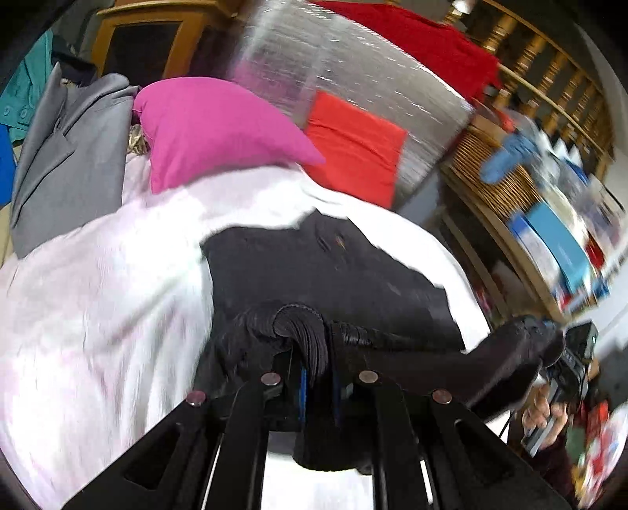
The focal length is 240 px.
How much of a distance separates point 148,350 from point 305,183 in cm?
50.0

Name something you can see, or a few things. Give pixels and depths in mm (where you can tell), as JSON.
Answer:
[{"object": "magenta pillow", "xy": [208, 126], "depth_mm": 300}, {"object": "white bedsheet", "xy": [97, 306]}, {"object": "silver foil panel", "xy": [353, 67], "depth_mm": 628}, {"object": "black padded jacket", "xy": [338, 270]}, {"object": "square orange-red cushion", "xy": [353, 149], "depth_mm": 747}]

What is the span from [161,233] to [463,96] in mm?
1142

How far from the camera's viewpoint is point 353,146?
746 millimetres

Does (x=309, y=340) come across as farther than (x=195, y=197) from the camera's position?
No

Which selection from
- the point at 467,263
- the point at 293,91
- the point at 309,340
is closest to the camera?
the point at 309,340

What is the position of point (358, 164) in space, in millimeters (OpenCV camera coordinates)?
(152, -355, 755)

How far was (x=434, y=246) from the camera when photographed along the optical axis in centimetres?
77.3

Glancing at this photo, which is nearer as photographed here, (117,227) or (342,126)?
(117,227)

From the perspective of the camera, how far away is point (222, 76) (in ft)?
1.97

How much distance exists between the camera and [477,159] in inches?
25.96

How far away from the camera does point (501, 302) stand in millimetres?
750

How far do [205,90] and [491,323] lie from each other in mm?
1190

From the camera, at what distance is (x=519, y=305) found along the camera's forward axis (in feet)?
2.23

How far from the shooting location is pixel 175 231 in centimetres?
34.4

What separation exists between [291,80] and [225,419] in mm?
929

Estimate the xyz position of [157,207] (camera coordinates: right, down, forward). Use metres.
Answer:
(-0.285, -0.113, 0.364)

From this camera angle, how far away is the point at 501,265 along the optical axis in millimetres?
830
